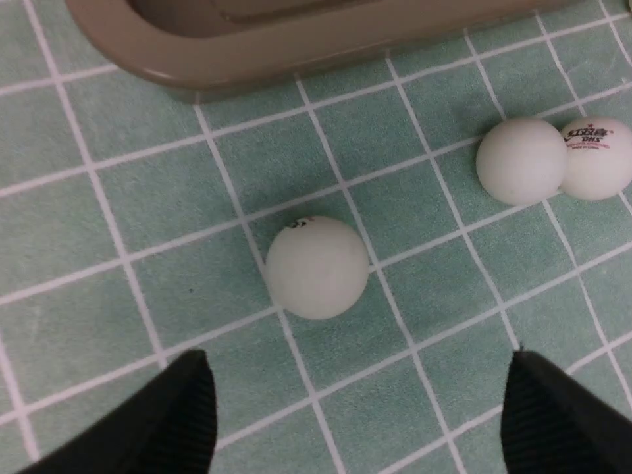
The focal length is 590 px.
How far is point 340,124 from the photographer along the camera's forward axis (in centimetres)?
27.1

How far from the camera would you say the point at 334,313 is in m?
0.224

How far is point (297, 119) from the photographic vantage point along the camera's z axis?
0.875 ft

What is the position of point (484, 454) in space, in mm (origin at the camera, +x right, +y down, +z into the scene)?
(72, 93, 250)

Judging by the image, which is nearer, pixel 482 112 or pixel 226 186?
pixel 226 186

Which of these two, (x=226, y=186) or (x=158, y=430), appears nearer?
(x=158, y=430)

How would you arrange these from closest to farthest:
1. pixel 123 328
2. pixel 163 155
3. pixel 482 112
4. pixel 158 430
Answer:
pixel 158 430 → pixel 123 328 → pixel 163 155 → pixel 482 112

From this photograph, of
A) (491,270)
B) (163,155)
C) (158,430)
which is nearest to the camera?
(158,430)

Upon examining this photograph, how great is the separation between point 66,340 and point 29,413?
0.089 ft

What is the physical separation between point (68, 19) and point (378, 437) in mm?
213

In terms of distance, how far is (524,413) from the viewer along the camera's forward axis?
10.4 centimetres

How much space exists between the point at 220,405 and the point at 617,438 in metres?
0.171

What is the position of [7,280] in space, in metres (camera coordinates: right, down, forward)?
(-0.111, 0.016, 0.222)

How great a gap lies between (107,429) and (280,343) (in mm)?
154

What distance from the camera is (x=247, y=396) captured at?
0.757ft

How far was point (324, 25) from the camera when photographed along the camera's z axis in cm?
17.8

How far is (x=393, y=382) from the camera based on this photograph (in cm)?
24.7

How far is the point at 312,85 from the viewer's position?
273 mm

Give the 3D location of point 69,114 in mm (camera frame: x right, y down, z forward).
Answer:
(-97, -48, 243)

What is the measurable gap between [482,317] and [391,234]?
5.6 cm

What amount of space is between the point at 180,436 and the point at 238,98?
0.620 feet

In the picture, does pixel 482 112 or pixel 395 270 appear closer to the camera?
pixel 395 270

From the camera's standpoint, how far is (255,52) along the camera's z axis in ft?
0.562
